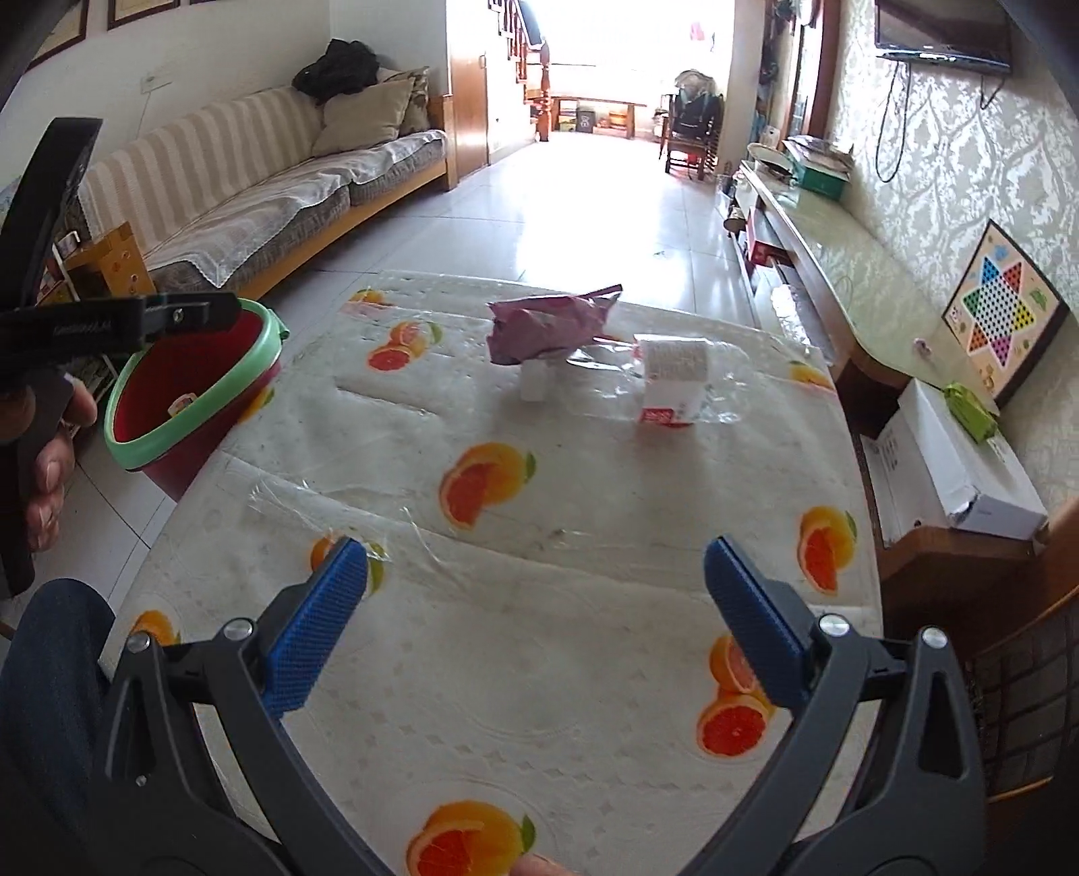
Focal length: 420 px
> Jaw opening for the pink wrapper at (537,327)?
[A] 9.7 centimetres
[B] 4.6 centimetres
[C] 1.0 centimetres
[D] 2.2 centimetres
B
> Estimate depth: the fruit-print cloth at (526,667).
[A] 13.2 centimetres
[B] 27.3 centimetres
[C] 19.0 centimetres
C
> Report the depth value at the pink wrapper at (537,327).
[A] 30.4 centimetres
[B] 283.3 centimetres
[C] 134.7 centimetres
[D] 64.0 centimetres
A
